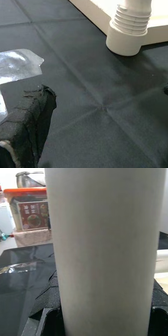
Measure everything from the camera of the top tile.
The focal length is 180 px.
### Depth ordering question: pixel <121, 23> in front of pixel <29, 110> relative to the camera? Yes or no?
no

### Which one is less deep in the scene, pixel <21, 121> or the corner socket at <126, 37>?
pixel <21, 121>

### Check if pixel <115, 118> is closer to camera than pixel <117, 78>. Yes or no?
yes

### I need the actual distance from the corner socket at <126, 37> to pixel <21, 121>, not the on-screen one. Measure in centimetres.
19.7 cm

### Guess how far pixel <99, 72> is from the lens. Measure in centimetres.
23.1 cm

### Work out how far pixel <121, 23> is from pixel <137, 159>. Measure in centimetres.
16.1 cm

